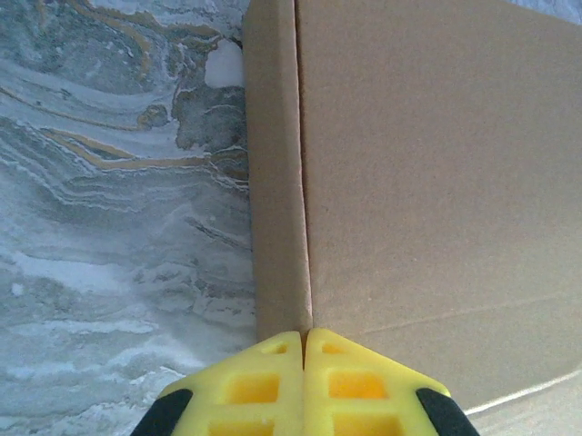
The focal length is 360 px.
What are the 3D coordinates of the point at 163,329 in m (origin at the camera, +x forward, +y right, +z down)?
(0.105, -0.039, 0.033)

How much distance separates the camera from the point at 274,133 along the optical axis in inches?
4.27

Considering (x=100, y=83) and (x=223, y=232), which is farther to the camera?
(x=223, y=232)

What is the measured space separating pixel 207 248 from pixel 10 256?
0.050 meters

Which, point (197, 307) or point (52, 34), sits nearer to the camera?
point (52, 34)

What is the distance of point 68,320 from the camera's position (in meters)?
0.090

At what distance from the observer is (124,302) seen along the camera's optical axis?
0.099 m

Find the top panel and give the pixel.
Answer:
(436, 182)

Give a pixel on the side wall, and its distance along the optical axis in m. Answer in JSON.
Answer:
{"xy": [277, 182], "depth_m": 0.107}

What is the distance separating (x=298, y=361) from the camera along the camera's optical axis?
0.073 metres

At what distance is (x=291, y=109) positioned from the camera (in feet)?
0.342

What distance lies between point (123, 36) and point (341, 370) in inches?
4.12

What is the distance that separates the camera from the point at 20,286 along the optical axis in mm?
85

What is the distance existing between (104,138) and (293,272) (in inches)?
2.50

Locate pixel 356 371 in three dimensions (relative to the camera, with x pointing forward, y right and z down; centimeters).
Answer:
(7.0, 1.2, 3.0)

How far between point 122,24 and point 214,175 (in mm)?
50

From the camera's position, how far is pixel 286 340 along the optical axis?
83 mm

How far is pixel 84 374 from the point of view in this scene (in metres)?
0.092

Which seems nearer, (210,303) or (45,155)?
(45,155)
